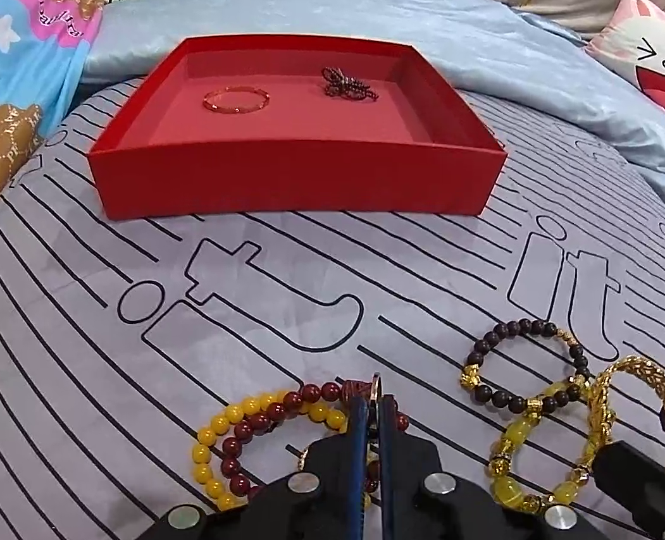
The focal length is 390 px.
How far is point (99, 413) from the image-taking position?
13.6cm

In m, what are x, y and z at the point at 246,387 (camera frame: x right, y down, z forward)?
(-0.036, 0.048, 0.153)

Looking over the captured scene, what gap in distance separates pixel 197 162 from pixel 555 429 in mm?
222

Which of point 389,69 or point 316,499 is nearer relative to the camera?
point 316,499

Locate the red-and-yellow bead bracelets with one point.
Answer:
(245, 439)

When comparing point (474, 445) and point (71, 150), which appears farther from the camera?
point (71, 150)

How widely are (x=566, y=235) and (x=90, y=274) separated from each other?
308 millimetres

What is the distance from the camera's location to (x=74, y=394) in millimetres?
139

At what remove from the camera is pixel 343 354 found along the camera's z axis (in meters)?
0.168

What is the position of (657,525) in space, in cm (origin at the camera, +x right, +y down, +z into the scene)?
(8.6, 6.7, 5.9)

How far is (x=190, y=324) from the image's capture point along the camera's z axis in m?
0.170

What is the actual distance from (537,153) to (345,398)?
30.7 cm

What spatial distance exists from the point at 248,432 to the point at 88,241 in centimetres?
15.2

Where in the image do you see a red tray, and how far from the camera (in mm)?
[296,174], 205 mm

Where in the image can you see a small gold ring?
(375, 384)

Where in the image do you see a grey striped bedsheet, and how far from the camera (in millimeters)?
(119, 351), 157 millimeters

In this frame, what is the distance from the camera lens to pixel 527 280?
20.9 centimetres

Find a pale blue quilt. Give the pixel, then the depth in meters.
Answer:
[435,22], 0.550 meters

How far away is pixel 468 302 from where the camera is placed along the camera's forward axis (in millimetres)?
193

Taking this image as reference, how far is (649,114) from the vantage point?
54.8 cm

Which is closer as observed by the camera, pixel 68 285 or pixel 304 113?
pixel 68 285

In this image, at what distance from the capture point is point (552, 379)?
16.7cm

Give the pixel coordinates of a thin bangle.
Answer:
[236, 101]
